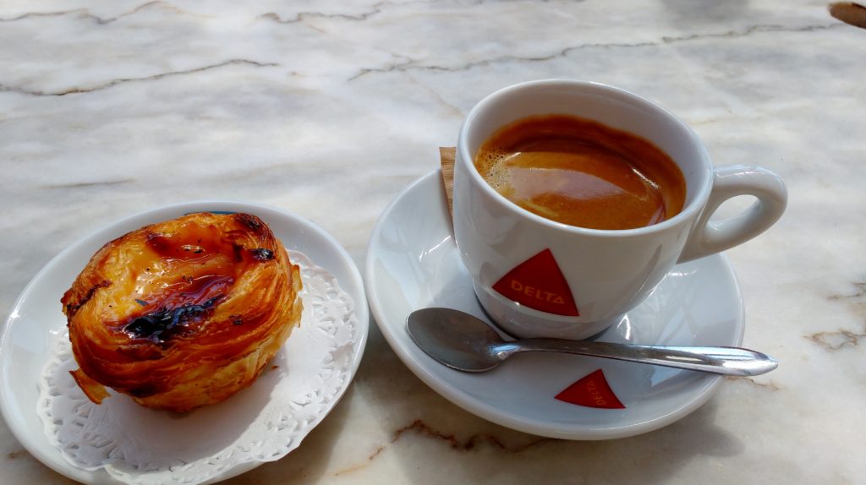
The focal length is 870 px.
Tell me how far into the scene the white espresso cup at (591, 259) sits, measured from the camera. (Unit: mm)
That's 244 mm.
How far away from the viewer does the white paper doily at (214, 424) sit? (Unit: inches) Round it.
The camera is 10 in from the white paper doily at (214, 424).
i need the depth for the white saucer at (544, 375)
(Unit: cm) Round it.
Maybe 27 cm.
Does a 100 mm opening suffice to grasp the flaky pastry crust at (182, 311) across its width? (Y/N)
Y
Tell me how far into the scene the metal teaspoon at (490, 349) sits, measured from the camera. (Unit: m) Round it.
Approximately 0.27 m.
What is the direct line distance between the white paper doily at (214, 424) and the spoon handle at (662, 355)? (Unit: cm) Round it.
Roughly 13 cm in a straight line.
